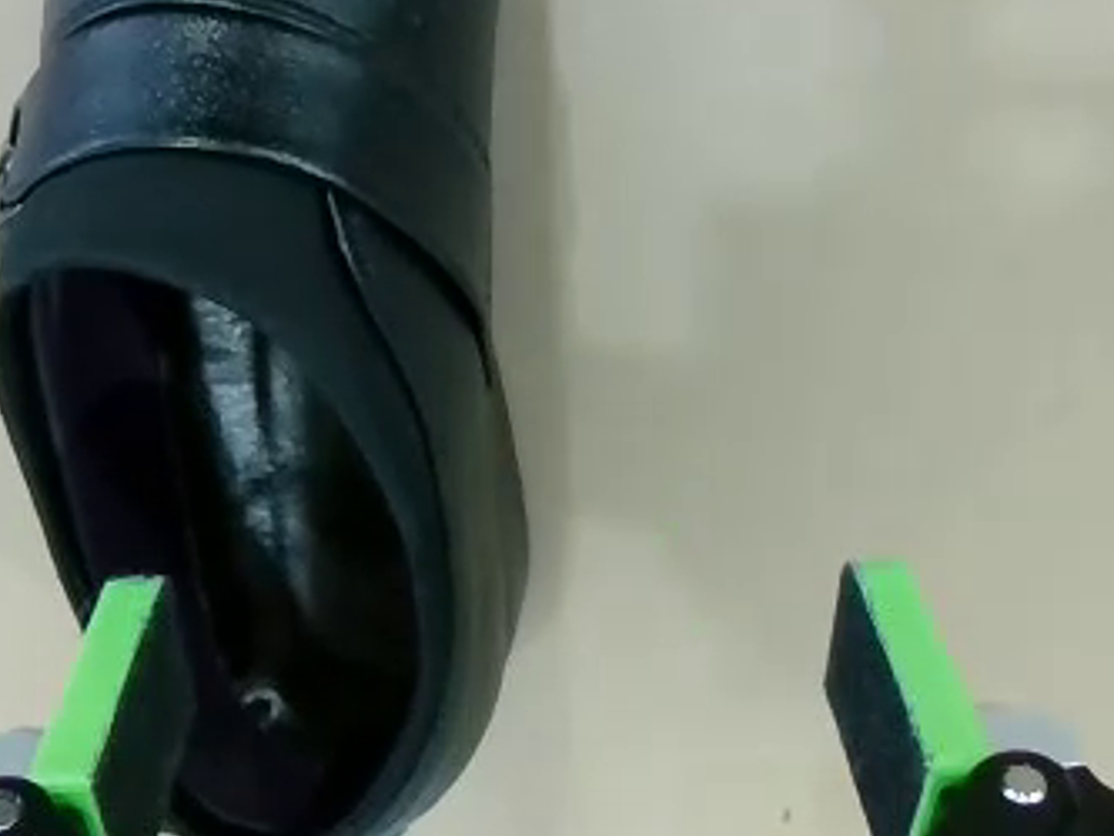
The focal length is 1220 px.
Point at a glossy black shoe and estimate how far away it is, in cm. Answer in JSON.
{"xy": [242, 185], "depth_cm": 15.7}
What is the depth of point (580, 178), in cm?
23.3
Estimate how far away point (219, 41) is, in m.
0.161
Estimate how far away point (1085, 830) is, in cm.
8.6
